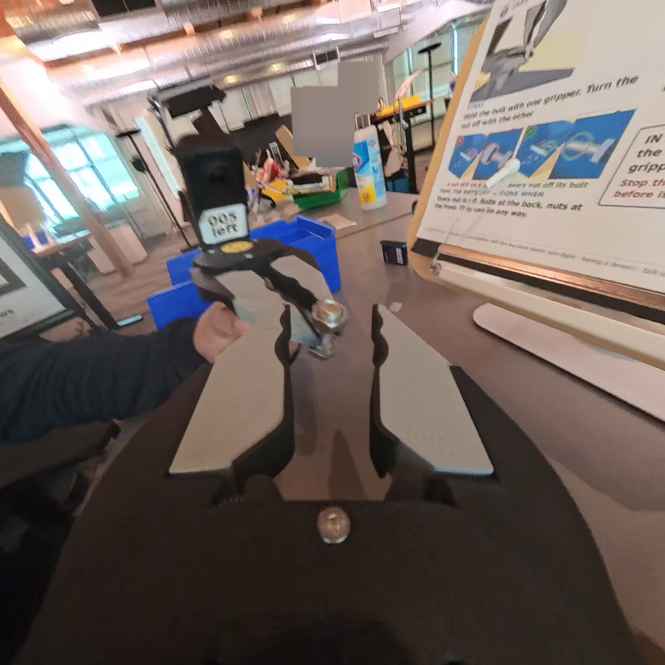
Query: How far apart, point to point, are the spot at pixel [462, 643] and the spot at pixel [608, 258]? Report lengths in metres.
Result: 0.20 m.
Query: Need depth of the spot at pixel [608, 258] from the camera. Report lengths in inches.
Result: 6 in.
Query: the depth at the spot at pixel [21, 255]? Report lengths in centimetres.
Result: 56 cm.
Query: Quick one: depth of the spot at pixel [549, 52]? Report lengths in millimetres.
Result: 192 mm.
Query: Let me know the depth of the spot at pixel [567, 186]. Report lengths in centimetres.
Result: 18 cm.
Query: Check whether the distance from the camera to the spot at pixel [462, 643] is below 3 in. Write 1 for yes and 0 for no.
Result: 1
